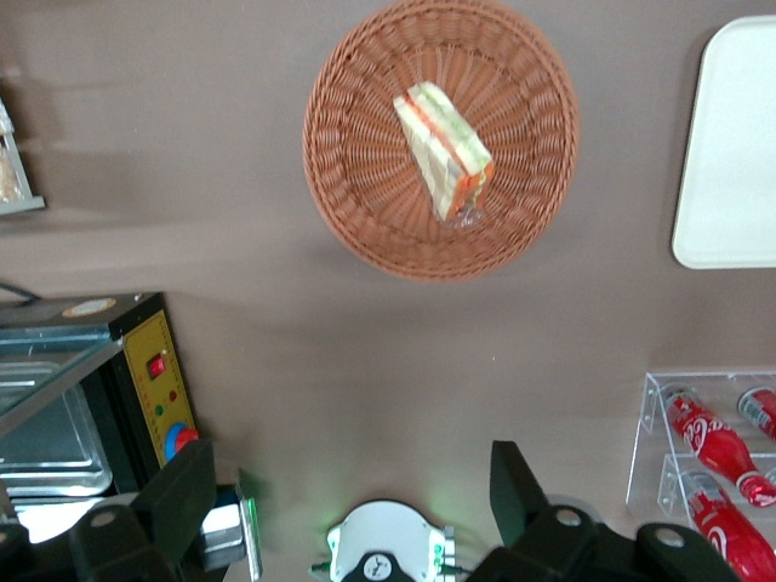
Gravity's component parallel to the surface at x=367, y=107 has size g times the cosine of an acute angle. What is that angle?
88 deg
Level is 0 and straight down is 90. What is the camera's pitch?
70 deg
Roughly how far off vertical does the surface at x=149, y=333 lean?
1 deg
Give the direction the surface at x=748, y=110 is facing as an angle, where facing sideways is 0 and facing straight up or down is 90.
89 deg
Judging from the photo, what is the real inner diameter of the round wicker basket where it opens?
27.5 cm
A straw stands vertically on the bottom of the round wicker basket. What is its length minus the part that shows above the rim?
4.5 cm
